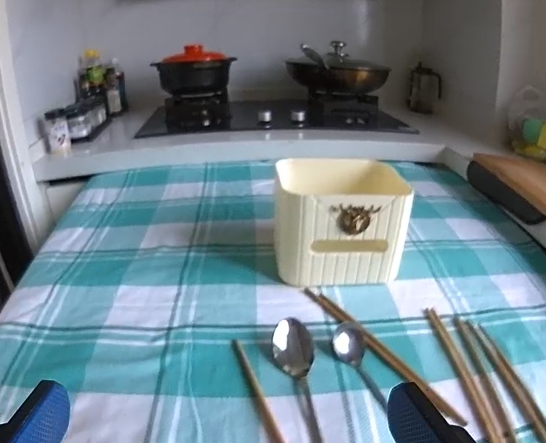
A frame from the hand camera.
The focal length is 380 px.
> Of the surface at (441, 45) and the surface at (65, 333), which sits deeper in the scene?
surface at (441, 45)
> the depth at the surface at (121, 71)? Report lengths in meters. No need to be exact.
1.22
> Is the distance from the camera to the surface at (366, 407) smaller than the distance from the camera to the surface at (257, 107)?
yep
